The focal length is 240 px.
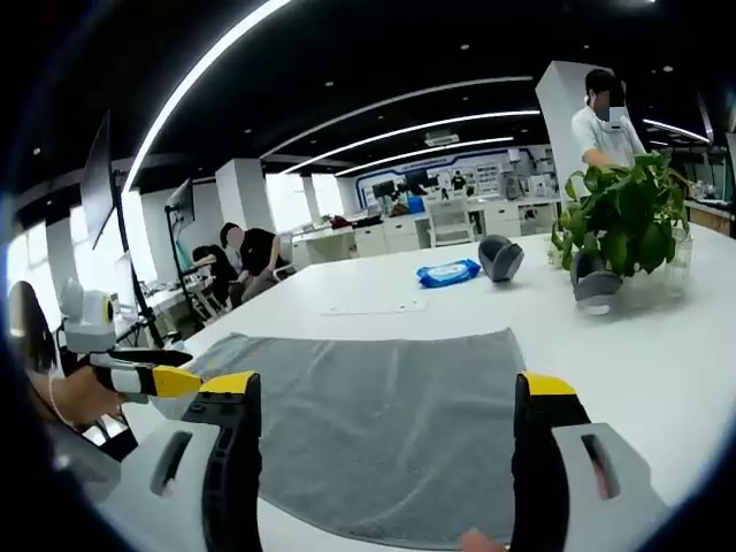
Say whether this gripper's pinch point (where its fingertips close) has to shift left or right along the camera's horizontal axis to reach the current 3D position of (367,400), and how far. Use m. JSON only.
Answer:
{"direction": "left", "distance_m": 0.030}

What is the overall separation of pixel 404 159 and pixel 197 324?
5.851 m

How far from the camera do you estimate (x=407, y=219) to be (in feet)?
9.617

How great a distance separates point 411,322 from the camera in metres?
0.495

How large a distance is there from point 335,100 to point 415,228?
2.502 m

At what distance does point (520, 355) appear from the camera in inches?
11.99

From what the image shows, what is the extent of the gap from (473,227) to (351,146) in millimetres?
3957

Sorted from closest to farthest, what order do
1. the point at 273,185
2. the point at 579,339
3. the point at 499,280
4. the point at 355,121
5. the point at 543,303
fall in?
the point at 579,339 < the point at 543,303 < the point at 499,280 < the point at 355,121 < the point at 273,185

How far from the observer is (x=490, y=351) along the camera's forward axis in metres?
0.337

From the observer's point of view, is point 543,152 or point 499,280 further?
point 543,152

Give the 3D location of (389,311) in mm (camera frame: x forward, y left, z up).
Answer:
(572, -19, -102)

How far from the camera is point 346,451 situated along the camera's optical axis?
216 millimetres

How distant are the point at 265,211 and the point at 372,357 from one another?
488.6 cm

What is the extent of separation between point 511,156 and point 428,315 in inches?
251.40

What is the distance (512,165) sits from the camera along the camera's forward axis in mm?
4991

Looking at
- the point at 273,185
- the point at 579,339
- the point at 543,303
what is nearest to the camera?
the point at 579,339

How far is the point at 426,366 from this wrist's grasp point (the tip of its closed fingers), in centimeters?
24.5

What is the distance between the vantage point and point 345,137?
492.5 centimetres

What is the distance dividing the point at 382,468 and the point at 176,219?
226.3 centimetres

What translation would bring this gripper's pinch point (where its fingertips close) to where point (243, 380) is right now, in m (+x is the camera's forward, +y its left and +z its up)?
(-0.039, 0.073, 0.005)

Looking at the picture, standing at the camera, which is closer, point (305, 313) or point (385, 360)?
point (385, 360)

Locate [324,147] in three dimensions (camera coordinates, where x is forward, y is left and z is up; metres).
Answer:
(5.197, 1.346, 2.868)

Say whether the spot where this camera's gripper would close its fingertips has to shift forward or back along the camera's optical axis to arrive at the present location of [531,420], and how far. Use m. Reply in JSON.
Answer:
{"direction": "back", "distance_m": 0.066}

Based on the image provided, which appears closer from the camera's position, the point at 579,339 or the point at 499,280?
the point at 579,339

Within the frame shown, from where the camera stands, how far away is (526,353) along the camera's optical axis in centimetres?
30.5

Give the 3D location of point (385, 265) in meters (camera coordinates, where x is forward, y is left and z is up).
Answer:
(0.984, -0.018, 0.013)

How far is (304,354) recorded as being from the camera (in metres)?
0.445
